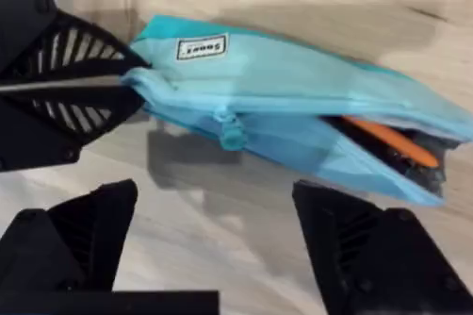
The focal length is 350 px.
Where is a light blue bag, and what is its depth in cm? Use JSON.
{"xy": [303, 90], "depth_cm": 18.0}
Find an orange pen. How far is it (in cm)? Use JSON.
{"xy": [388, 141], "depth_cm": 22.5}
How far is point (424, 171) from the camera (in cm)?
23.3
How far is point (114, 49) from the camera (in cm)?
20.1
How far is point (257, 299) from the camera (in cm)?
33.5
